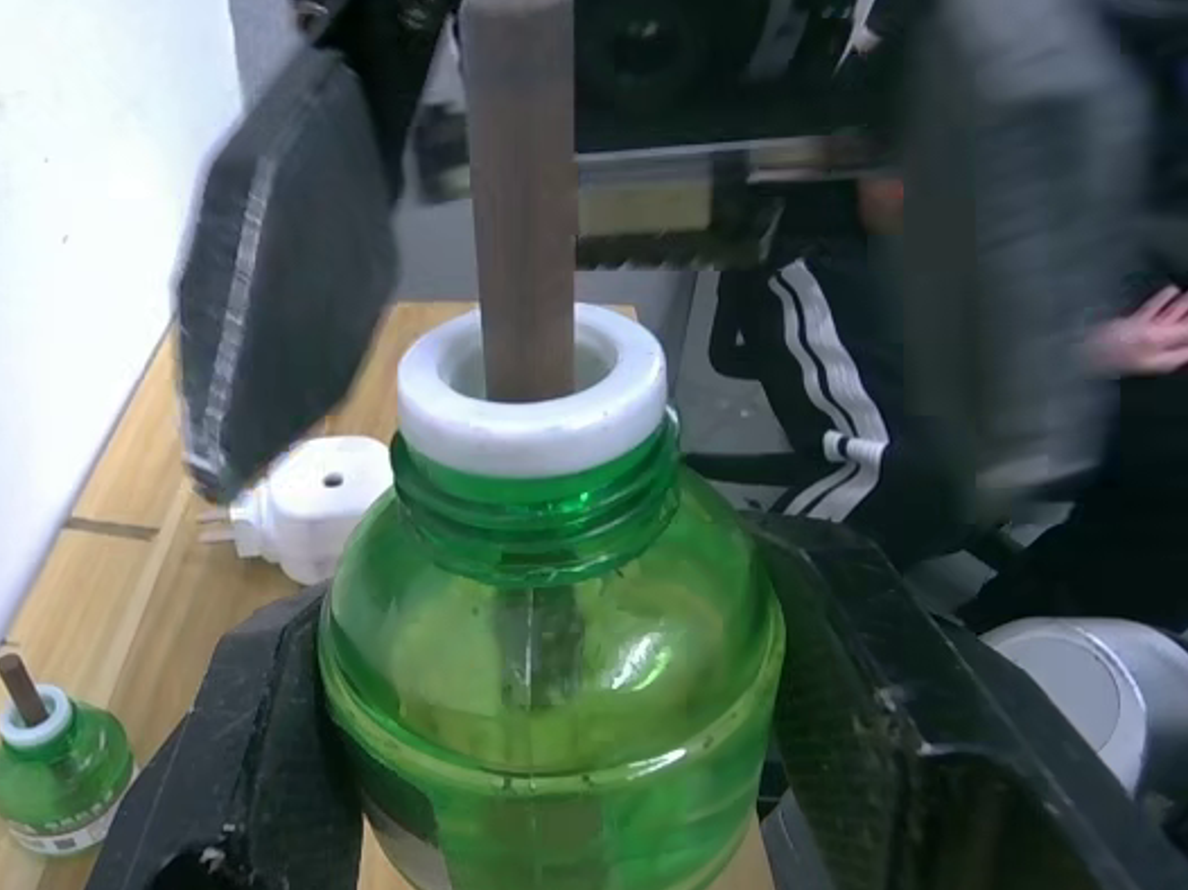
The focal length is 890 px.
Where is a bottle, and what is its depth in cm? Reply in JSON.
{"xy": [552, 635], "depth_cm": 7.0}
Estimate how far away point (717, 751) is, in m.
0.075
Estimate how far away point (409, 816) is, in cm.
7.8
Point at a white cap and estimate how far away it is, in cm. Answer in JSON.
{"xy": [568, 434], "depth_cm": 6.5}
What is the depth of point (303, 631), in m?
0.082
